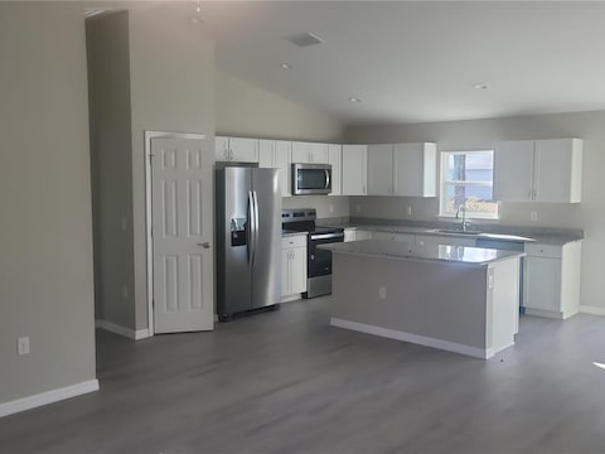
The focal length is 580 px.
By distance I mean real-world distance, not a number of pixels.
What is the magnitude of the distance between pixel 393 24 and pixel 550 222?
348cm

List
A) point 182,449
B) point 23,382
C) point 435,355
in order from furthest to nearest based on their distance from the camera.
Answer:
point 435,355 → point 23,382 → point 182,449

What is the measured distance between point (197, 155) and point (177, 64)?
914mm

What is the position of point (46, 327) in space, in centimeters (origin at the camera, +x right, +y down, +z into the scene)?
(-177, 69, 411)

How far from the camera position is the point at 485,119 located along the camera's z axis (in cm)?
742

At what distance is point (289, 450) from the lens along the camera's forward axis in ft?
11.0

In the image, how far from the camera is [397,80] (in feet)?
20.7

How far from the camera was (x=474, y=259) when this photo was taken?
5.13 m

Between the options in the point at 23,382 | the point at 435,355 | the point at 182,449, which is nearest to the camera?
the point at 182,449

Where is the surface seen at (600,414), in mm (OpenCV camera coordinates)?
(1987, 1248, 3816)

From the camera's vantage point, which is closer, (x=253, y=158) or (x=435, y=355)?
(x=435, y=355)

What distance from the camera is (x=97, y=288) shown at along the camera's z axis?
249 inches

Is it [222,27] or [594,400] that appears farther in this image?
[222,27]

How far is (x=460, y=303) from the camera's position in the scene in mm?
5240

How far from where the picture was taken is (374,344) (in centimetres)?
551

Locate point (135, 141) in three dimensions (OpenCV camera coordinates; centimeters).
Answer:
(-159, -81, 566)

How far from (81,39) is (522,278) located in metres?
5.12

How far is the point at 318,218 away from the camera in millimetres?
8568

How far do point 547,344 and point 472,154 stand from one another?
10.2 feet

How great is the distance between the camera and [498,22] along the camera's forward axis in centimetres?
440

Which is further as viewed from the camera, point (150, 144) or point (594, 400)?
point (150, 144)

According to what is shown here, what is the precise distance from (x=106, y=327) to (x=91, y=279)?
6.64 feet

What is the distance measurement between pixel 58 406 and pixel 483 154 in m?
5.81
